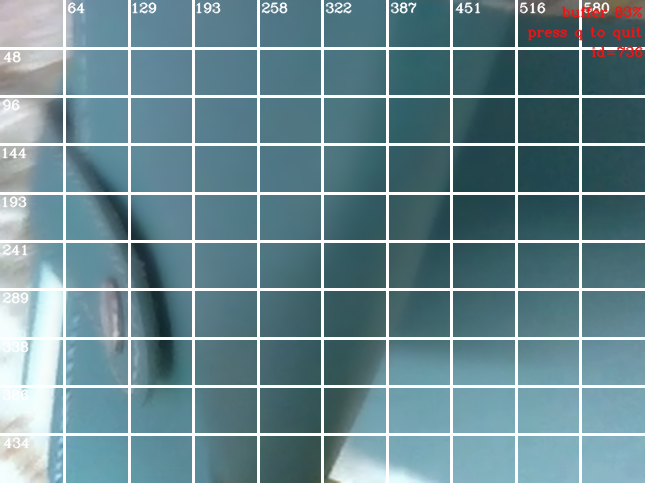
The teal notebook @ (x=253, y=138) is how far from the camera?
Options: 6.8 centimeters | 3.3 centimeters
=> 6.8 centimeters
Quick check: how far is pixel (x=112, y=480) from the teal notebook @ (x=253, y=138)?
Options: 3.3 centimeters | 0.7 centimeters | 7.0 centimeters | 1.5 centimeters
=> 7.0 centimeters
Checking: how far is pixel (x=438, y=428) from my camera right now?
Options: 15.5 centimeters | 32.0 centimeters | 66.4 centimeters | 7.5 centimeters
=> 15.5 centimeters
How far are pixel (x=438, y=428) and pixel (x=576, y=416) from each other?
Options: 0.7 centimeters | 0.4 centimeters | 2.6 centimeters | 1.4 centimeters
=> 2.6 centimeters
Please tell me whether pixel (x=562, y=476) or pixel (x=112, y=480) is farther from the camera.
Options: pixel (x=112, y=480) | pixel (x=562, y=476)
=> pixel (x=562, y=476)
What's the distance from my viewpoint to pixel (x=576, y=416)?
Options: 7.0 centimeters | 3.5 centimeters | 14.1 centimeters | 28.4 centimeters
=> 14.1 centimeters
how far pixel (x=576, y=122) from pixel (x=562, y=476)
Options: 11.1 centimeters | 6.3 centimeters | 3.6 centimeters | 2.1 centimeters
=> 6.3 centimeters
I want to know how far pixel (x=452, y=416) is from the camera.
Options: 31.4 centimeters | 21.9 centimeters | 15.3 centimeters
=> 15.3 centimeters
